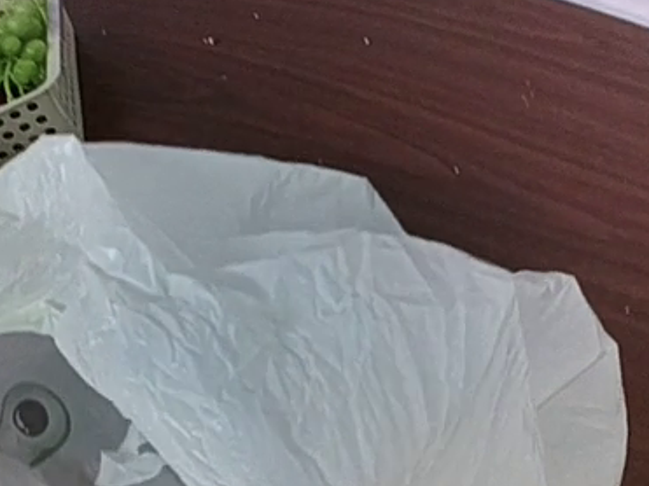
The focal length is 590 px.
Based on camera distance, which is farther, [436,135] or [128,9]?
[128,9]

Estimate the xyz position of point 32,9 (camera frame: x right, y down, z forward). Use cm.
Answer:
(-23.2, -19.2, 41.4)

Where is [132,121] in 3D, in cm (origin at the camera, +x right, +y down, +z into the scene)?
(-15.8, -10.2, 46.8)

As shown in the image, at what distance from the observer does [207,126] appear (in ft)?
1.486

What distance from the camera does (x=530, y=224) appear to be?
1.229ft

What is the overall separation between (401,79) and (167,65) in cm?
20.5

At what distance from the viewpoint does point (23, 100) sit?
384mm

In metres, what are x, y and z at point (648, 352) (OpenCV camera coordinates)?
(0.197, 0.063, 0.320)

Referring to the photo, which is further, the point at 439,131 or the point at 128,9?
the point at 128,9

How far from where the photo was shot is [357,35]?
0.487 m

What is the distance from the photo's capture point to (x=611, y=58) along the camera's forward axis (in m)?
0.448

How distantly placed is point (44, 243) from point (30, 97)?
0.882 ft

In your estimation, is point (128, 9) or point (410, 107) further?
point (128, 9)

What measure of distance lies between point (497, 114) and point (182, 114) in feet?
0.805

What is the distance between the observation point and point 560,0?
493 mm

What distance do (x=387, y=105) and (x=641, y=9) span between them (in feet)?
0.913

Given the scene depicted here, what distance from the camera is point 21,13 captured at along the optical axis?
40.5cm

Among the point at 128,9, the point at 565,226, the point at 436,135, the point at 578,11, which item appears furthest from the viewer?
the point at 128,9

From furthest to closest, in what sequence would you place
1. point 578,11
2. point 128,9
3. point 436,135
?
point 128,9 → point 578,11 → point 436,135

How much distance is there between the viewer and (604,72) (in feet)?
1.446

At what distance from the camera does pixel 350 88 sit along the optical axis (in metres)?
0.456

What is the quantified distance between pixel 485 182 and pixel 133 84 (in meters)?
0.309

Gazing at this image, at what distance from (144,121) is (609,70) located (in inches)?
15.14
